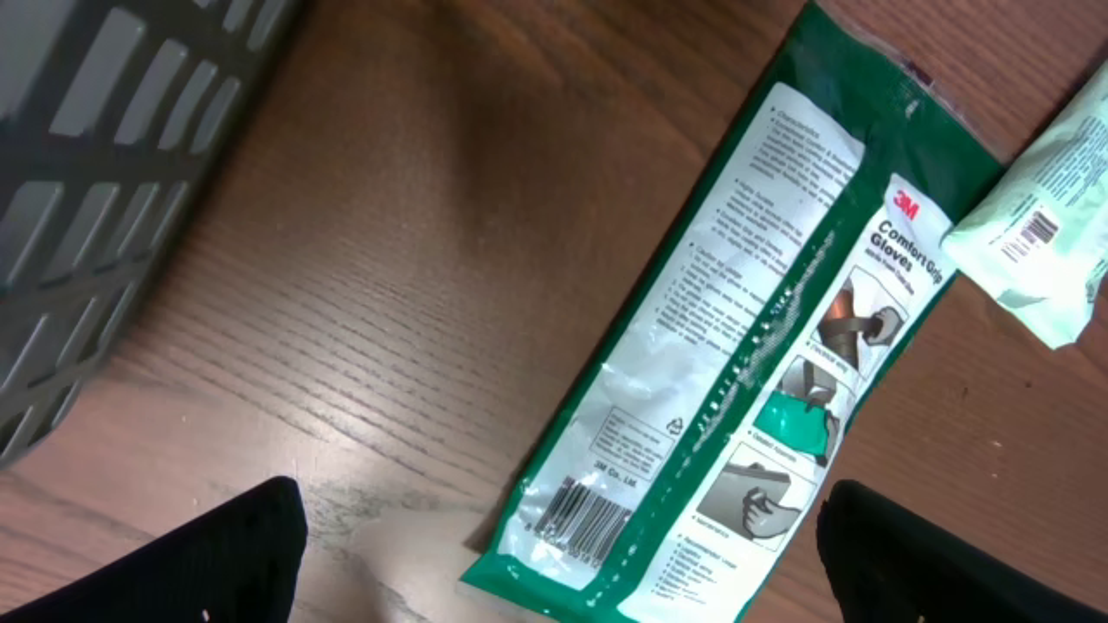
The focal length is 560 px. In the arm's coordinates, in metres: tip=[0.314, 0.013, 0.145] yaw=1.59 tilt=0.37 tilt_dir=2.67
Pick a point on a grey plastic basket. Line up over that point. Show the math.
Grey plastic basket: pixel (128, 71)
Where the gripper would land: (492, 342)
Gap right in the picture ≈ -0.081 m
Gap up in the picture ≈ 0.079 m
Picture right, in the arm's axes = (cos(yaw), sin(yaw)) = (cos(1.59), sin(1.59)) = (-0.019, 1.000)
Picture up, in the arm's axes = (-sin(yaw), cos(yaw)) = (-1.000, -0.019)
Move = gap right × picture right + gap up × picture up = -0.081 × (-0.019, 1.000) + 0.079 × (-1.000, -0.019) = (-0.077, -0.083) m
New position = tip + move = (0.314, 0.013) + (-0.077, -0.083) = (0.237, -0.070) m
Distance to move = √((-0.077)² + (-0.083)²) = 0.113 m
Already lined up (within 0.02 m)? 0.113 ≥ 0.02, so no
